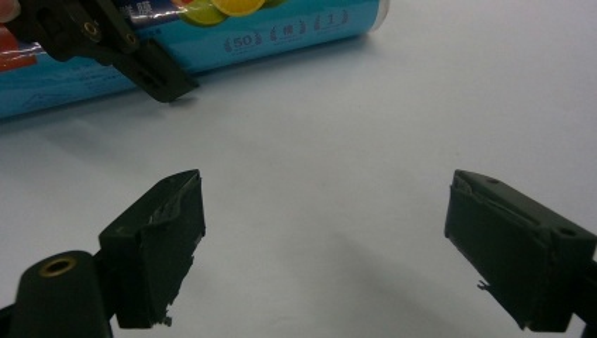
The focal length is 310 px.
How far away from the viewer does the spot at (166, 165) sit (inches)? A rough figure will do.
6in
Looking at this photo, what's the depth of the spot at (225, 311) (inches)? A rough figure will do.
5in
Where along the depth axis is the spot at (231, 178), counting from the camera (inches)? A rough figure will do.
6in
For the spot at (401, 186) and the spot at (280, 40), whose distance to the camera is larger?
the spot at (280, 40)
